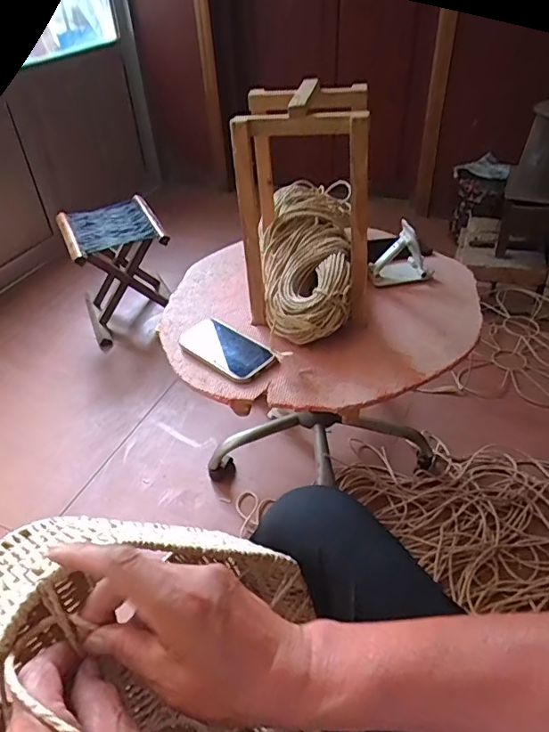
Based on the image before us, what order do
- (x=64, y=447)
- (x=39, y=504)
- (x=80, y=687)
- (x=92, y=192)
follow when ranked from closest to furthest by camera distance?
(x=80, y=687) → (x=39, y=504) → (x=64, y=447) → (x=92, y=192)

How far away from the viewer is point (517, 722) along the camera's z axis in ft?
1.01

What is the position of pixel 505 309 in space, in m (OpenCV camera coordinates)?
(0.614, -0.150, 1.371)

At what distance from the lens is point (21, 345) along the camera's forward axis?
4.904 feet

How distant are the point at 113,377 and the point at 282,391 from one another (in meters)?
0.80

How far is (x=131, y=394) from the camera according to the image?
133.2cm

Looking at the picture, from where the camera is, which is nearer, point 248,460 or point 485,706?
point 485,706

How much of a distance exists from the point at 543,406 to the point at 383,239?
1.916 feet

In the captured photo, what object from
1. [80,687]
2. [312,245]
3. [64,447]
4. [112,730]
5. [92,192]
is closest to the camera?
[112,730]

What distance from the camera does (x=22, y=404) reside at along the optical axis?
4.238 feet

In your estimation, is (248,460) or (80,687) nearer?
(80,687)

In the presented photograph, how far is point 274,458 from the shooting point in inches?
43.87

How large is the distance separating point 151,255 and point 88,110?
25.27 inches

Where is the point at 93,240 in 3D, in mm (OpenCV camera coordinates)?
(-479, -331, 1365)

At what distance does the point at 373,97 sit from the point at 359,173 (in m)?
0.94

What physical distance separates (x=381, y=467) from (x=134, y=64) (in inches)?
65.62

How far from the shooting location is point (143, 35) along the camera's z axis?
5.804 feet

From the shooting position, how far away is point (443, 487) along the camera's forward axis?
104.0 cm

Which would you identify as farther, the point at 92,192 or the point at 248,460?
the point at 92,192

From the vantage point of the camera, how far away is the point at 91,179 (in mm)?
2032

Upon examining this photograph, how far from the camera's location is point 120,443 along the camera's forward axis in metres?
1.20

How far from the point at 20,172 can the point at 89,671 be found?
1.67 m

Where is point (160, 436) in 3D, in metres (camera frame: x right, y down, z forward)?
(-0.266, 0.166, 1.209)
